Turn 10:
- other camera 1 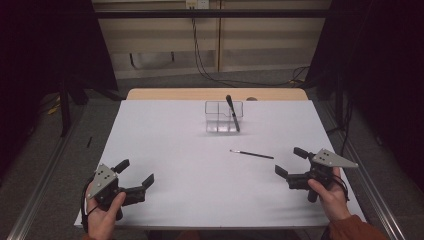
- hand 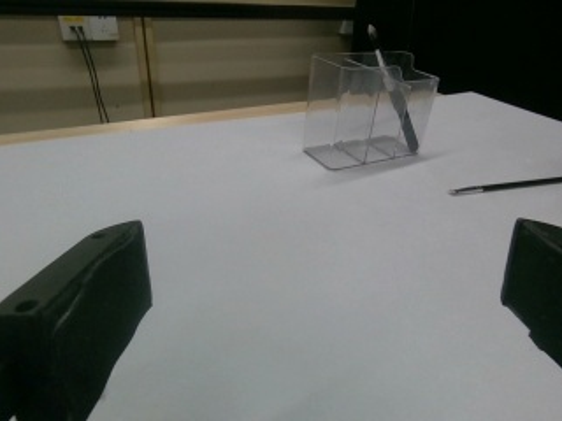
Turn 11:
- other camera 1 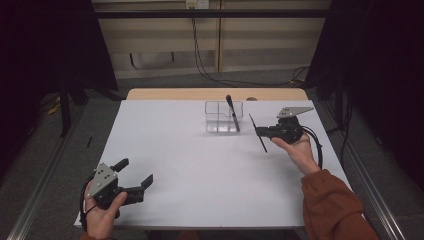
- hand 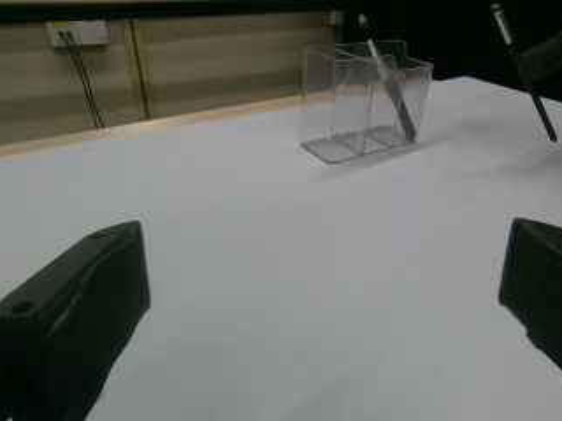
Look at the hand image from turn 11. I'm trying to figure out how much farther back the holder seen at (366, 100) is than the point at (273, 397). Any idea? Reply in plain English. Roughly 18.4 centimetres farther from the camera.
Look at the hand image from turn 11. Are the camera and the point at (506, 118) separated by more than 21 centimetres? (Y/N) Y
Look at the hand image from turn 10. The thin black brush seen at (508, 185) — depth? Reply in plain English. Around 37.3 centimetres.
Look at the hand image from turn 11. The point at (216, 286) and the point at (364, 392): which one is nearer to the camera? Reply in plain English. The point at (364, 392), I think.
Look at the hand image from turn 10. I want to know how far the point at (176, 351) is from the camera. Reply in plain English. Looks like 19.4 centimetres.
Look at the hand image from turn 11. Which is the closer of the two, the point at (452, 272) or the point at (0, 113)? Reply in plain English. Pretty sure it's the point at (452, 272).
